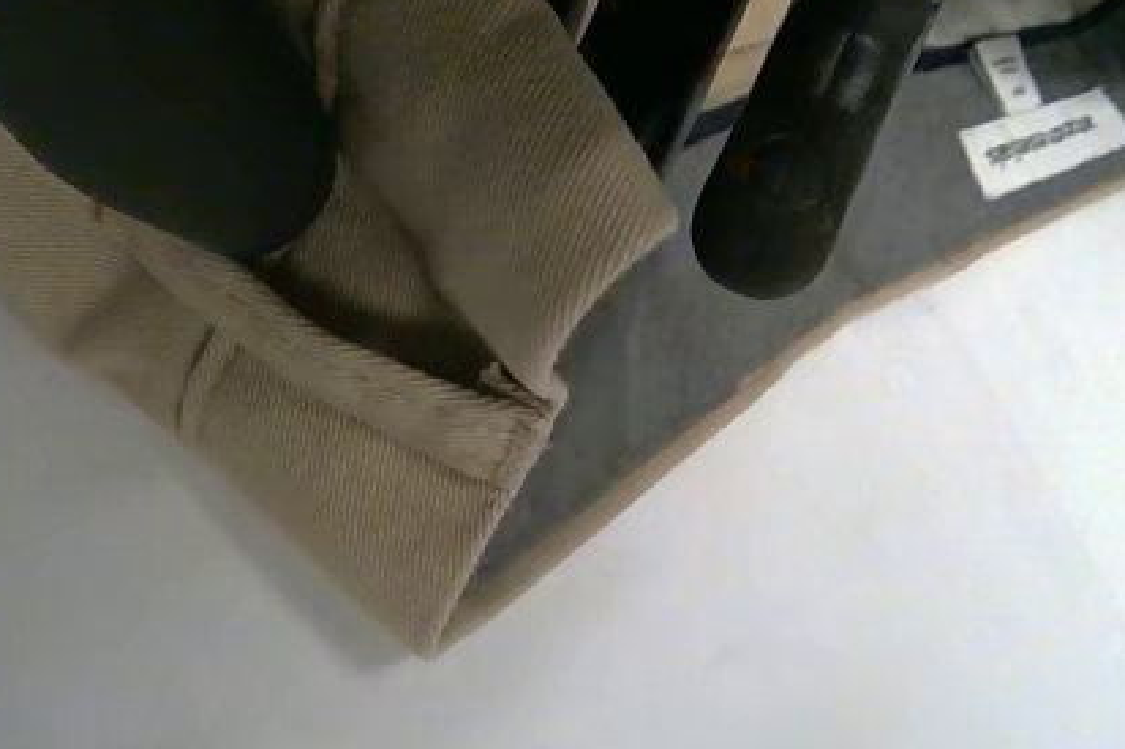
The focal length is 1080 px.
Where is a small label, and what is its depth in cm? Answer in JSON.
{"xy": [1017, 151], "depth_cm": 25.0}
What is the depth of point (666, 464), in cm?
17.1
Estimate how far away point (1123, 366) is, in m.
0.251
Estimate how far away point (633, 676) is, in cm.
15.6
